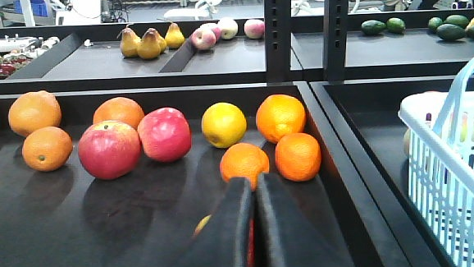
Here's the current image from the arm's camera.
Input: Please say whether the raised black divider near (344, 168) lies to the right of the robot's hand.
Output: yes
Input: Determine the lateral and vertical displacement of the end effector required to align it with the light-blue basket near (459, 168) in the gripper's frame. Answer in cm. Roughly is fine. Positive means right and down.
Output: [+20, +13]
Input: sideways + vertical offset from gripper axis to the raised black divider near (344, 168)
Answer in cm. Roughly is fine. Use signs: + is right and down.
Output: [+13, +21]
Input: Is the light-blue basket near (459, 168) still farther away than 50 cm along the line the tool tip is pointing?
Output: no
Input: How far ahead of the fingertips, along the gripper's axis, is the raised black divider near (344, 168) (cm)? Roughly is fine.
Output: 37
